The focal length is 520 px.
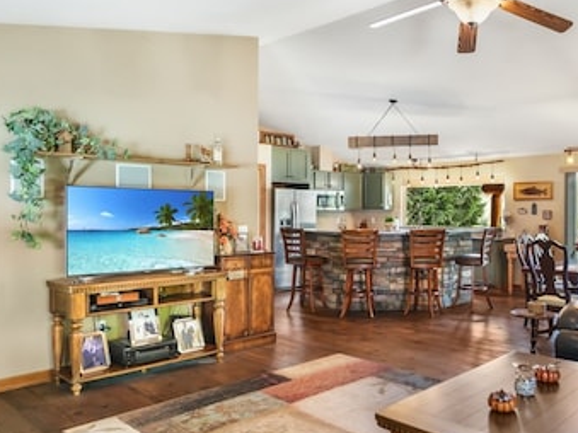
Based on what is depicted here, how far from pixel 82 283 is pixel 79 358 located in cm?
54

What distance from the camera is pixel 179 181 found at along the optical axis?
495cm

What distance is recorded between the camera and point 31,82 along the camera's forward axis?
14.5 ft

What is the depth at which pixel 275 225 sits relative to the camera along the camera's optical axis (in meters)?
8.70

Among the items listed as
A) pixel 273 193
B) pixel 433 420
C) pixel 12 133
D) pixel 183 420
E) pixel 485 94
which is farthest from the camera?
pixel 273 193

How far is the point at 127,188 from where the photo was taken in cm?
448

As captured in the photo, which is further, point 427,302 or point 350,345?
point 427,302

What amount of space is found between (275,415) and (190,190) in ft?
7.30

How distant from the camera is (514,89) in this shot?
236 inches

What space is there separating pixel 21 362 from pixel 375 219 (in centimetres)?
729

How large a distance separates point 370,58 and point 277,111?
2785 millimetres

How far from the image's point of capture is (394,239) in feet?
22.0

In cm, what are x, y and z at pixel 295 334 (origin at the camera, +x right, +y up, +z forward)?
(10, -128, 558)

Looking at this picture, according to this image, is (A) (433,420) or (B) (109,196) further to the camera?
(B) (109,196)

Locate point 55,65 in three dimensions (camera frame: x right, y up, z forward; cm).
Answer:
(-176, 116, 448)

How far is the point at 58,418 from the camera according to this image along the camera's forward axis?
11.7ft

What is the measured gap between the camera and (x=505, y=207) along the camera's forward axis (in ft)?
28.4

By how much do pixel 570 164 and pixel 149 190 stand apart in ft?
21.2

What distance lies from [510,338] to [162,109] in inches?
158

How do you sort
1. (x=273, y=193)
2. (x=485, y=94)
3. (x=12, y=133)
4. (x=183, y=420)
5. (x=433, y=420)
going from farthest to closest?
(x=273, y=193) > (x=485, y=94) > (x=12, y=133) > (x=183, y=420) > (x=433, y=420)

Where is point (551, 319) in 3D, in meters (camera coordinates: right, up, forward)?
(2.74, -1.08, 4.96)

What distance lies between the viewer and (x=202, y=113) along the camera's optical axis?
16.5 feet
